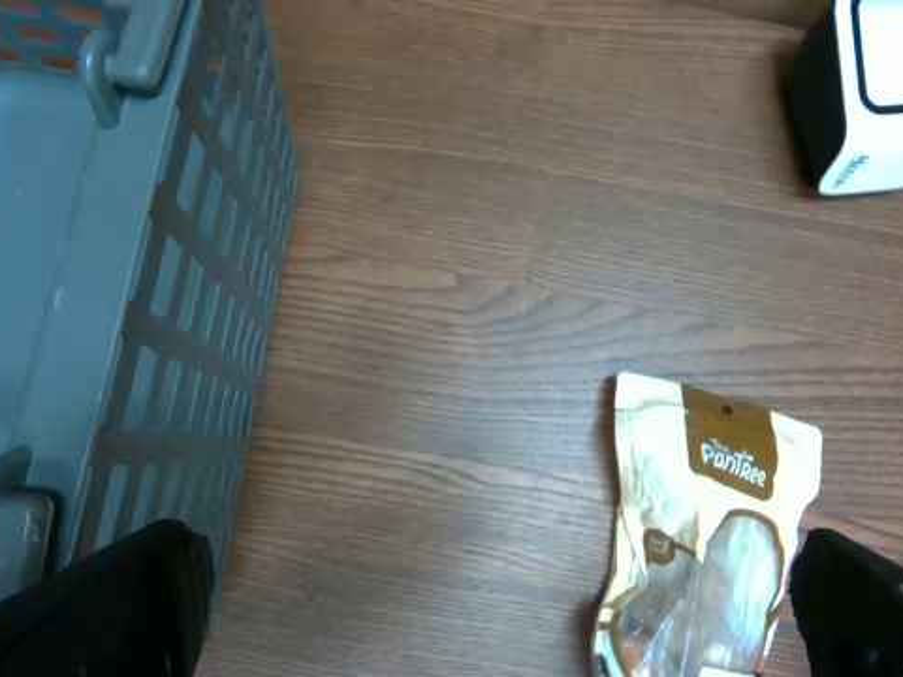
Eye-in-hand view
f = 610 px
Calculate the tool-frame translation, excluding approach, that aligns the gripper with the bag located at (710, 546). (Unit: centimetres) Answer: Aligning the claw with the bag located at (710, 546) in gripper coordinates takes 12.7 centimetres right and 19.6 centimetres down.
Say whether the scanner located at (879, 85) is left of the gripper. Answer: no
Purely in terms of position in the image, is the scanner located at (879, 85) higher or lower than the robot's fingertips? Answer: The scanner located at (879, 85) is higher in the image.
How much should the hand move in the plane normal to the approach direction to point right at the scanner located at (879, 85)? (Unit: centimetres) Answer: In the gripper's frame, pointing the fingers straight at the scanner located at (879, 85) calls for a shift of 24.9 centimetres right and 4.8 centimetres up.
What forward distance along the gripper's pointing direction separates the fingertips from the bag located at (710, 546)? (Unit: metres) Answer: Only counting the approach direction, the bag located at (710, 546) is forward of the fingertip plane by 0.200 metres.
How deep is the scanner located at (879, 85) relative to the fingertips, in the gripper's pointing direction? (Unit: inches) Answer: The axial distance from the jaws to the scanner located at (879, 85) is 14.0 inches.
